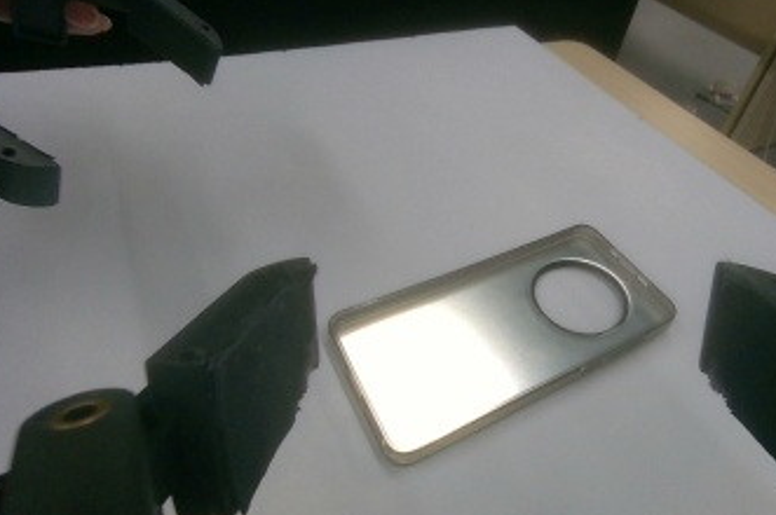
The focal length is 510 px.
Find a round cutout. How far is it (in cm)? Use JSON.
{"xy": [580, 296], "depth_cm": 28.1}
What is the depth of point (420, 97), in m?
0.416
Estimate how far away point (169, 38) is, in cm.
21.8
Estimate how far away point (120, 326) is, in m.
0.230
